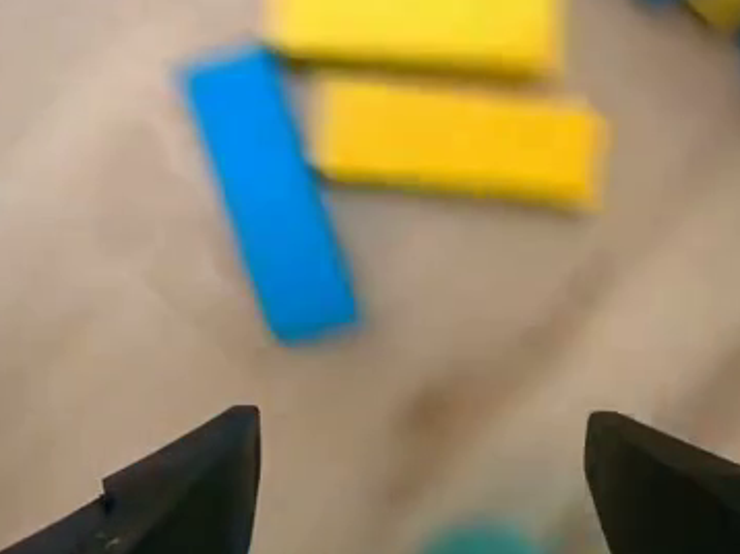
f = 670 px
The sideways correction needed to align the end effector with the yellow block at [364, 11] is 0.9 cm to the left.
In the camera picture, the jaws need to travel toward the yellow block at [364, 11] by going up.
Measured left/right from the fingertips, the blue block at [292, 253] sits 2.8 cm to the left.
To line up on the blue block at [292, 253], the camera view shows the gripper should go up.
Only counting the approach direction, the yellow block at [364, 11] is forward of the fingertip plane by 9.6 cm.
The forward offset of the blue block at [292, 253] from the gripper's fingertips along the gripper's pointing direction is 7.8 cm.
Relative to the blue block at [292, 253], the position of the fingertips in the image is lower.
